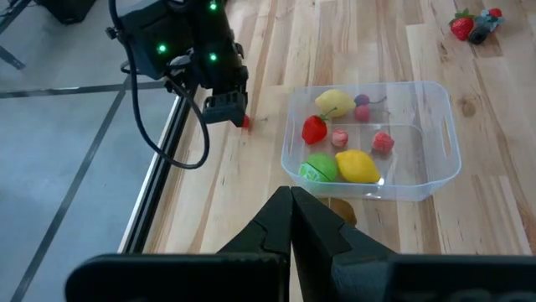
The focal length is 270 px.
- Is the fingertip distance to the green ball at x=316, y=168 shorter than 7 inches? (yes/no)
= No.
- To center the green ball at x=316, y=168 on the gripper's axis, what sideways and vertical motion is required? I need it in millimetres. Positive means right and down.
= [53, 90]
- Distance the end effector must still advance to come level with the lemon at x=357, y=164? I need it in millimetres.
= 235
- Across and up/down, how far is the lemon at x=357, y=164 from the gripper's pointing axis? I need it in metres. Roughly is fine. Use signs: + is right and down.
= [0.10, 0.08]
